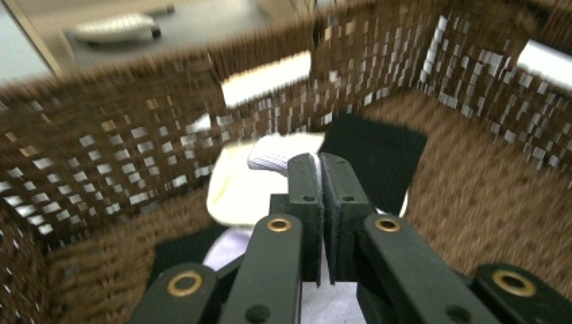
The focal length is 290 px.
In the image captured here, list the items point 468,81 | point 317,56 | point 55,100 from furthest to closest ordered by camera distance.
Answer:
point 468,81, point 317,56, point 55,100

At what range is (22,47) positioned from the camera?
1.02 m

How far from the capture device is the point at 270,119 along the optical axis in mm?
238

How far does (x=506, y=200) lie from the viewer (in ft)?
0.76

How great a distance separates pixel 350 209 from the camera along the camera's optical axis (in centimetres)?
7.9

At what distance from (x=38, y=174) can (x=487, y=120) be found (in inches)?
14.04

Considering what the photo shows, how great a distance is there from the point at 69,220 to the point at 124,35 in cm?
171.0

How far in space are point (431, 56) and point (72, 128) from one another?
314mm

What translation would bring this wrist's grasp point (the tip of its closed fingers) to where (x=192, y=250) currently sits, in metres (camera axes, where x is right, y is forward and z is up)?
(-0.071, 0.076, -0.050)

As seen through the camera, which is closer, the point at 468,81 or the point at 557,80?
the point at 557,80

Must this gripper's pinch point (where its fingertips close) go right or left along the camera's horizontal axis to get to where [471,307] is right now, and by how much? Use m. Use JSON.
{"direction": "right", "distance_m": 0.021}

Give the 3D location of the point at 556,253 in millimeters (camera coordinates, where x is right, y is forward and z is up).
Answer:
(187, 202, -63)

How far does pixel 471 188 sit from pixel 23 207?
318 millimetres

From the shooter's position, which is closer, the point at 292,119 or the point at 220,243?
the point at 220,243

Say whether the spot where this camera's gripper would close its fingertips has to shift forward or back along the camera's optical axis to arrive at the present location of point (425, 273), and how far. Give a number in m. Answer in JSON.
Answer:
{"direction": "back", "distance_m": 0.058}

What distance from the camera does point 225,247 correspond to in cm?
17.3

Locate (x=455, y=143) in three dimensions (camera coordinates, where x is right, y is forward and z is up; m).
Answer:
(0.156, 0.270, 0.017)

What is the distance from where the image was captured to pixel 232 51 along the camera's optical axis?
0.19 meters

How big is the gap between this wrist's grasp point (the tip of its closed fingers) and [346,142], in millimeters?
118

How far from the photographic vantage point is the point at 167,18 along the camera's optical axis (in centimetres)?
184.6

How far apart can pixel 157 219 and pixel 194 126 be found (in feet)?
0.25

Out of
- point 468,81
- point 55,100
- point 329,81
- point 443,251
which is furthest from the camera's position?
point 468,81

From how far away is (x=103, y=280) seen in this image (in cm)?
18.9

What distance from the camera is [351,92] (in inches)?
10.75

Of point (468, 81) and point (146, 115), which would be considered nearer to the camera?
point (146, 115)

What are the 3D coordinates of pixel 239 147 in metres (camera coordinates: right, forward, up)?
(-0.037, 0.232, 0.011)

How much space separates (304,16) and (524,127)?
0.699ft
